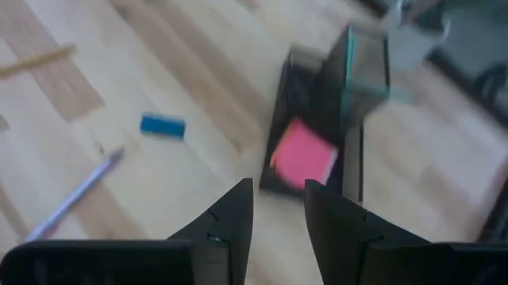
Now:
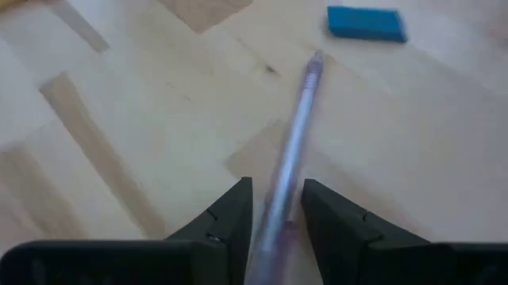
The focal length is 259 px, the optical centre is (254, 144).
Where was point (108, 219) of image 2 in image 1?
[13, 230]
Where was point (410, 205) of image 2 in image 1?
[148, 229]
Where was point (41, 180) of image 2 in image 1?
out of view
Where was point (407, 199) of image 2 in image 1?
[148, 226]
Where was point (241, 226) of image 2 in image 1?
on the gripper
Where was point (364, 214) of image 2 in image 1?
on the gripper
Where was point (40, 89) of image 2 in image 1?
out of view
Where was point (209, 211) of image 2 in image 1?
on the gripper
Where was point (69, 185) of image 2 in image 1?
out of view
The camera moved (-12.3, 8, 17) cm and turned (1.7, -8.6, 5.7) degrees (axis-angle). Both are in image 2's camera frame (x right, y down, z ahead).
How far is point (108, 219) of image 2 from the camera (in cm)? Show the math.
Same point in image 1: (13, 230)
Lens distortion: small
Corrected for the turn = (13, 230) rotated by (-1.7, 8.6, -5.7) degrees = (84, 248)
Shift in y = 248 - 219 = 29 px
Pixels from centre = 248 - 144 = 104 px
Depth = (focal length * move down - pixels from centre * move ahead) / shift = (259 * 8 - 104 * 17) / 29 = (2072 - 1768) / 29 = 304 / 29 = 10.5 cm
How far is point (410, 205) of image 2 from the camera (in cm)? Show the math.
Same point in image 1: (148, 229)
Lens distortion: small
Corrected for the turn = (148, 229) rotated by (-1.7, 8.6, -5.7) degrees = (199, 241)
Shift in x = 199 - 410 = -211 px
Pixels from centre = 199 - 254 = -55 px
Depth = (focal length * move right - pixels from centre * move ahead) / shift = (259 * (-12.3) - (-55) * 17) / (-211) = (-3185.7 - (-935)) / (-211) = -2250.7 / (-211) = 10.7 cm
